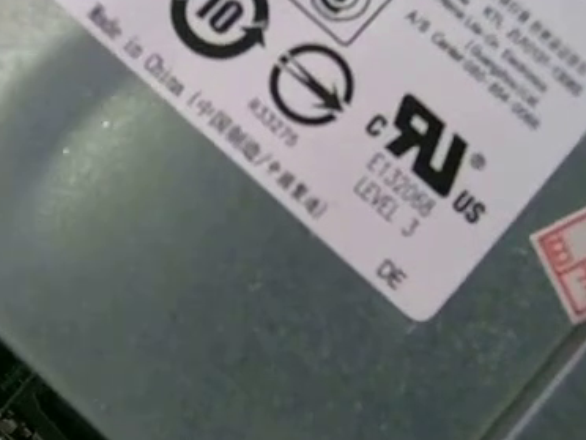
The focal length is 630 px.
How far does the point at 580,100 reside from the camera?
0.149 feet

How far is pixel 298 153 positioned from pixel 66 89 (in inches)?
0.66

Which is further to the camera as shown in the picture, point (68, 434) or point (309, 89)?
point (68, 434)

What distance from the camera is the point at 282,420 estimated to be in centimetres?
4.2

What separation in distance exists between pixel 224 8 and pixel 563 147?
2.6cm

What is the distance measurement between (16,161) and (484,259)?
3.3 cm

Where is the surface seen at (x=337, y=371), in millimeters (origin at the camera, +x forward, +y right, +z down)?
(43, 3, 10)

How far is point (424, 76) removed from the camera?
45 mm

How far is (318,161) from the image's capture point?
0.04m

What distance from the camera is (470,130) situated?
0.146 ft

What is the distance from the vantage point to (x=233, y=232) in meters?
0.04

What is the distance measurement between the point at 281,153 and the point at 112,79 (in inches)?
0.51

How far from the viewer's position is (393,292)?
0.04 m

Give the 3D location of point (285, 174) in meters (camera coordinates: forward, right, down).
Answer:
(0.043, -0.001, -0.003)

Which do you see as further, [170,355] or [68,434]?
[68,434]

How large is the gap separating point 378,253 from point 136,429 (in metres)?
0.02

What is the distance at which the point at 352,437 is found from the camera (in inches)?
1.67

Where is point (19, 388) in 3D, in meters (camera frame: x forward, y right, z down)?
(0.176, -0.078, 0.048)

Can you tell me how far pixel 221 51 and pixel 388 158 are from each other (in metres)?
0.01

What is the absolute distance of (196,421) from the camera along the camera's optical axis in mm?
42
